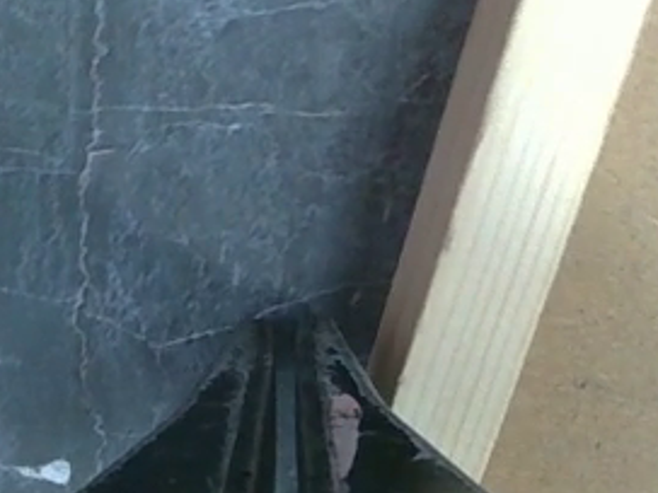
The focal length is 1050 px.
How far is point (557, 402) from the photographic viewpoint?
156 mm

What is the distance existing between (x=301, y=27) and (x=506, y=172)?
33 millimetres

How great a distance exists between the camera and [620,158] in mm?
142

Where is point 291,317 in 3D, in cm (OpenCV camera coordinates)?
(-0.6, 1.0, 15.1)

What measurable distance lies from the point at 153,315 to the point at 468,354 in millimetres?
45

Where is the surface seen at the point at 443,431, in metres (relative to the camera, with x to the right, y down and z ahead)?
(0.016, 0.025, 0.146)

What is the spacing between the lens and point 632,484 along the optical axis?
6.37 inches

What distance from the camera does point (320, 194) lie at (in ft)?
0.473

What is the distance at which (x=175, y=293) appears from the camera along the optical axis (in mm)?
149

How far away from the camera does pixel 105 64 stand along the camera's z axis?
0.136 meters

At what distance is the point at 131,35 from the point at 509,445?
0.266 ft

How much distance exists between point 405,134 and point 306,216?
0.058ft

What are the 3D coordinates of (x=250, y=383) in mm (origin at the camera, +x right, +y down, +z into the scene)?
(-9, 15, 116)

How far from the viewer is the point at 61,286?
0.147 meters

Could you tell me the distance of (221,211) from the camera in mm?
144

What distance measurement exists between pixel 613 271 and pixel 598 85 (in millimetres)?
31

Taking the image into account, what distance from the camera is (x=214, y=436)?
100 millimetres

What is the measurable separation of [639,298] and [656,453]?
2.6 cm
